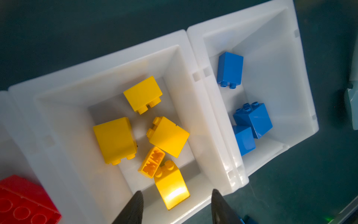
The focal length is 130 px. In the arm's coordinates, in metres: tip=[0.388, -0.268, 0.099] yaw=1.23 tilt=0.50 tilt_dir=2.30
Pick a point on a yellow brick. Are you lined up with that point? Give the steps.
Yellow brick: at (171, 185)
Where the gripper would land: (160, 156)
Error right in the picture ≈ 0.010 m
Error up in the picture ≈ -0.024 m
Picture right, in the arm's axes = (cos(yaw), sin(yaw)) = (cos(1.23), sin(1.23)) = (0.334, 0.942)
Picture up, in the arm's axes = (-sin(yaw), cos(yaw)) = (-0.942, 0.334)
Move = error right × picture right + error up × picture up = 0.010 × (0.334, 0.942) + (-0.024) × (-0.942, 0.334) = (0.026, 0.001) m
Goal = tip + move = (0.388, -0.268) + (0.026, 0.001) = (0.414, -0.267) m
Length of the move = √(0.026² + 0.001²) = 0.026 m
Lined up (within 0.02 m)? 0.026 ≥ 0.02, so no
